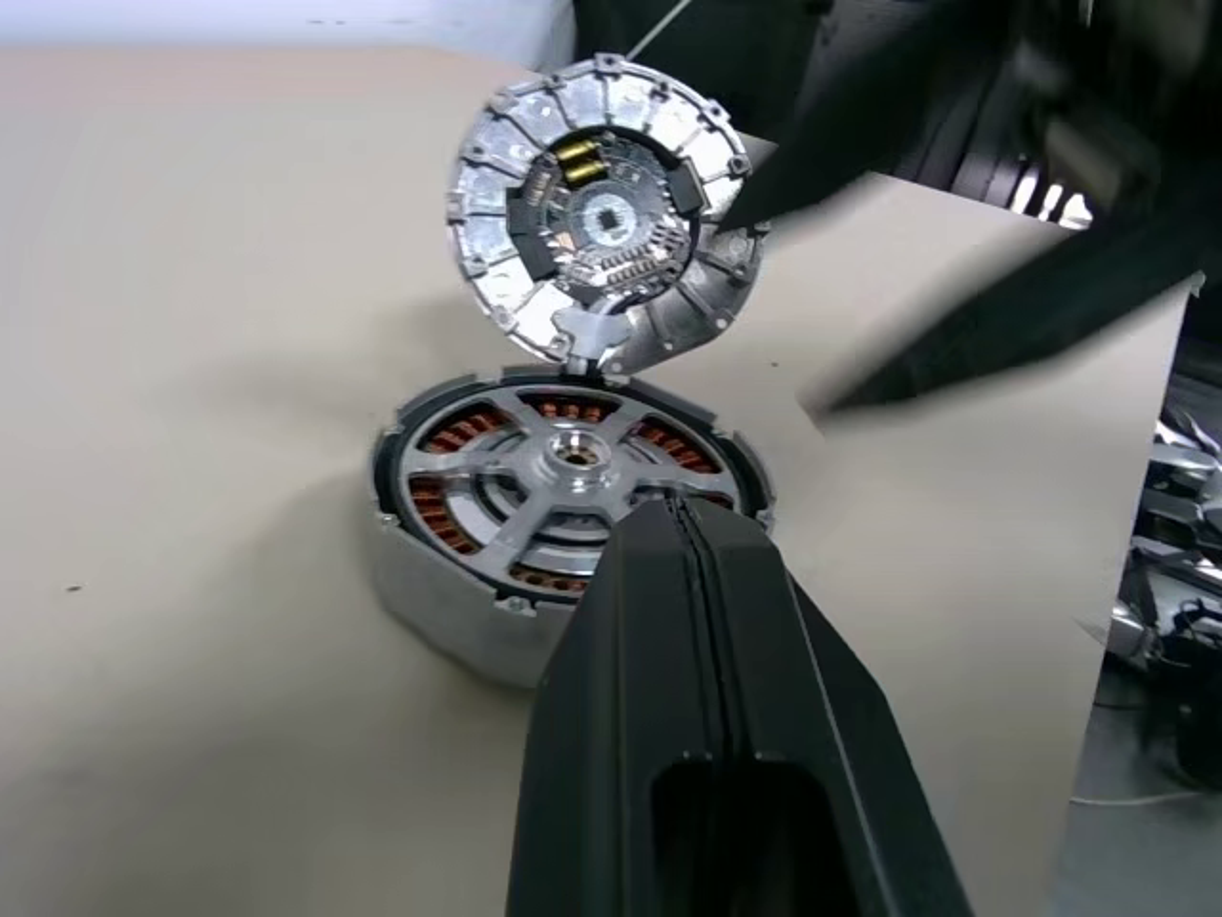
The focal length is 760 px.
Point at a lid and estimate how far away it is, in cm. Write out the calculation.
Pixel: (600, 176)
Edge pixels: (553, 75), (659, 362)
Size in the image = sqrt((659 - 553)**2 + (362 - 75)**2) = 306 px
Actual size ~ 7.7 cm
Distance = focal length * actual size / size in the image = 760 * 7.7 / 306 = 19.1 cm
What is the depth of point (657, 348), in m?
0.203
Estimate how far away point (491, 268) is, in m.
0.196
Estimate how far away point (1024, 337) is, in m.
0.114
